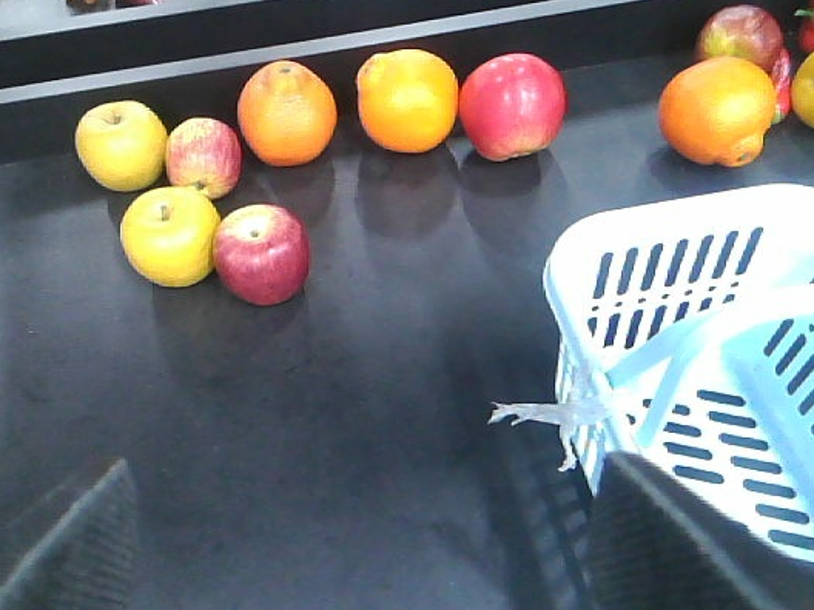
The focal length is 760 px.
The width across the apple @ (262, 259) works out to 7.4cm.
